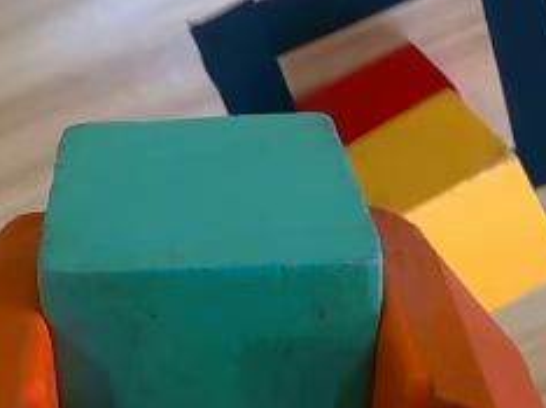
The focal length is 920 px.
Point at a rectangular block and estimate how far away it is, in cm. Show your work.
Pixel: (211, 243)
Edges: (43, 307), (379, 289)
Size in pixels = sqrt((379 - 43)^2 + (307 - 289)^2) = 336 px
True size ≈ 4.1 cm
Depth = focal length * true size / size in pixels = 920 * 4.1 / 336 = 11.2 cm
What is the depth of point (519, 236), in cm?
21.6
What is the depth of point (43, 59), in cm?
26.8
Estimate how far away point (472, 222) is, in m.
0.213
